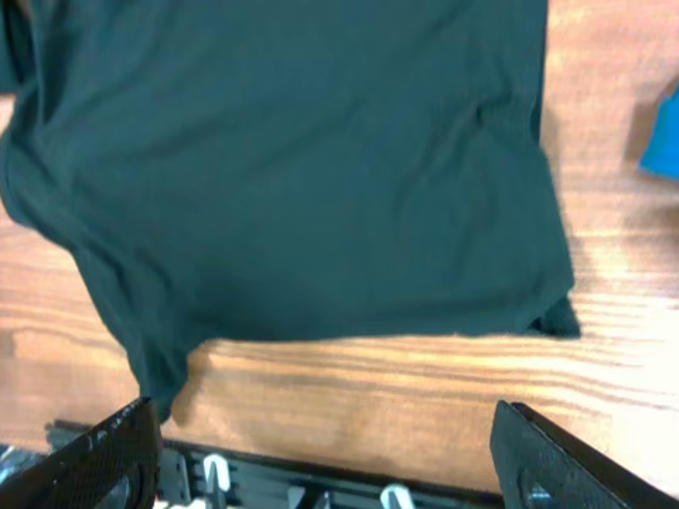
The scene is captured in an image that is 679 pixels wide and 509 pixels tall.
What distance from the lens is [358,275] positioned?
1.370 feet

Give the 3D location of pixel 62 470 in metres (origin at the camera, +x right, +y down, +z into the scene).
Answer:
(-0.038, 0.030, 0.062)

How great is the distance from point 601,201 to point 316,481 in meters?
0.361

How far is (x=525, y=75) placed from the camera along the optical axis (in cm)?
34.2

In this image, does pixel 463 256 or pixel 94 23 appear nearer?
pixel 463 256

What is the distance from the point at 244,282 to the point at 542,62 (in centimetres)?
32.5

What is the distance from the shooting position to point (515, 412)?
0.086 meters

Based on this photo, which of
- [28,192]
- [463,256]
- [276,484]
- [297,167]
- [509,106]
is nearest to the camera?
[509,106]

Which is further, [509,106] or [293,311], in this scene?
[293,311]

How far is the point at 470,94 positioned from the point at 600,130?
98mm

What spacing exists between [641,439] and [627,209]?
7.02 inches

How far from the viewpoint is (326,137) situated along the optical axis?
41.1 centimetres

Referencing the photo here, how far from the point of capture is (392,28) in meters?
0.374

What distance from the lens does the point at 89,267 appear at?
52.7 cm

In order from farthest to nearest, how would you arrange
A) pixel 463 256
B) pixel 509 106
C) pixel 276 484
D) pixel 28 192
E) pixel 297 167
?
1. pixel 28 192
2. pixel 276 484
3. pixel 297 167
4. pixel 463 256
5. pixel 509 106

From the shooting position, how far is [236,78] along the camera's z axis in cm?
43.4

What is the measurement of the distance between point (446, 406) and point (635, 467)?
15.0 cm

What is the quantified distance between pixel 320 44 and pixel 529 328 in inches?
11.65

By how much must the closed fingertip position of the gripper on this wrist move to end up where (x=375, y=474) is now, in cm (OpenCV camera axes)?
(3.6, 18.0, 35.1)

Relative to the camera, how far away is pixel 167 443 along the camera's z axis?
1.786 ft

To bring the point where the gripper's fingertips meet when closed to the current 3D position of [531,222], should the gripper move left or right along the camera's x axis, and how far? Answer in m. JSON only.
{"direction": "right", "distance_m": 0.148}

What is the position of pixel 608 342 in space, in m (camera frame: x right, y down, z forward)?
(0.207, 0.068, 0.351)

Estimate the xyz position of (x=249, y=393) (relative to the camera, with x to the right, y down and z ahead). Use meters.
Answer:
(-0.096, 0.149, 0.490)

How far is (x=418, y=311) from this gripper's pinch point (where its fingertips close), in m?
0.312

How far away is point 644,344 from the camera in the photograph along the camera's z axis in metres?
0.342

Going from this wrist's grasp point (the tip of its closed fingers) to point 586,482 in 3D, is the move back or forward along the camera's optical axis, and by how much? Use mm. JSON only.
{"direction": "back", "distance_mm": 31}
